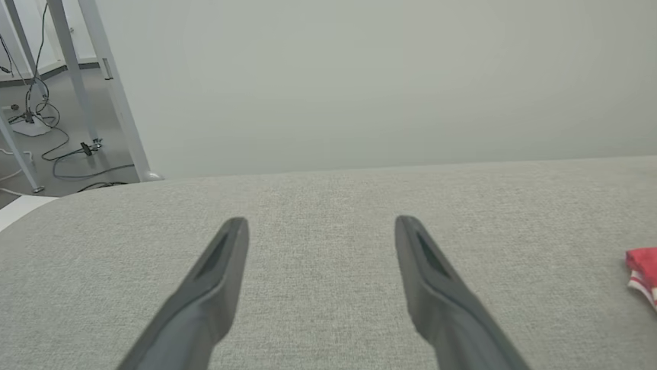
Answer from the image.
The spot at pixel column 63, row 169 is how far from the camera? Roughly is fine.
1.33 metres
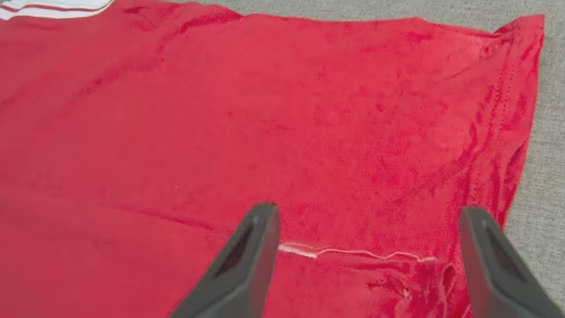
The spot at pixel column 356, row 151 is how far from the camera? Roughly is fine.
0.23 metres
